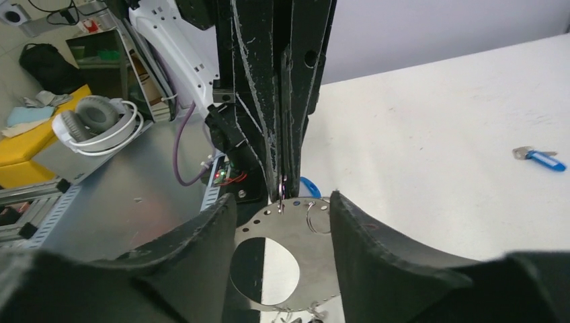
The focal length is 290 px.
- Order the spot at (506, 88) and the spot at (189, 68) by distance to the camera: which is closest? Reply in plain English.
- Closer: the spot at (189, 68)
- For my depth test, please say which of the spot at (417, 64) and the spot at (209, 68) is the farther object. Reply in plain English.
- The spot at (417, 64) is the farther one.
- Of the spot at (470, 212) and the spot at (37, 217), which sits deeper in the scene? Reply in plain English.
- The spot at (37, 217) is farther.
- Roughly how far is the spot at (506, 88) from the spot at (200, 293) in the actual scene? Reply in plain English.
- Around 686 millimetres, point to point.
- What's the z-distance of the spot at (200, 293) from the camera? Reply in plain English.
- 86 millimetres.
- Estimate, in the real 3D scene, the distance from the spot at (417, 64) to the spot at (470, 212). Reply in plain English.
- Around 476 millimetres, point to point.
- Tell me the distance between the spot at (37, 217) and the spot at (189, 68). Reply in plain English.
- About 504 millimetres, straight-line.
